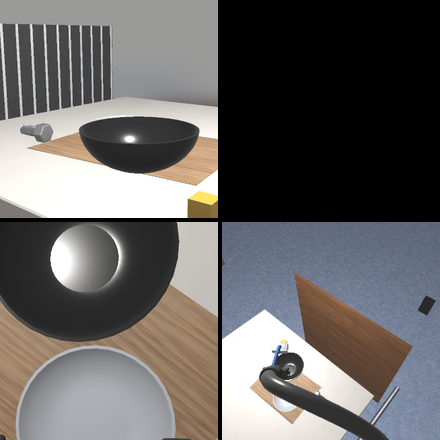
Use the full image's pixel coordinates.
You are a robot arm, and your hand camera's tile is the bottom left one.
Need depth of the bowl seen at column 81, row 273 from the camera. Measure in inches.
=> Around 15.6 in
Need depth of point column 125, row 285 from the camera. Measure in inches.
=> Around 15.3 in
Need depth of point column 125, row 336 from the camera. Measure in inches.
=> Around 15.5 in
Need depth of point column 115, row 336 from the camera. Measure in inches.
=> Around 15.5 in
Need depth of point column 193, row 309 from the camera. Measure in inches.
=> Around 15.5 in
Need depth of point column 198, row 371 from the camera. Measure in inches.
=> Around 15.4 in
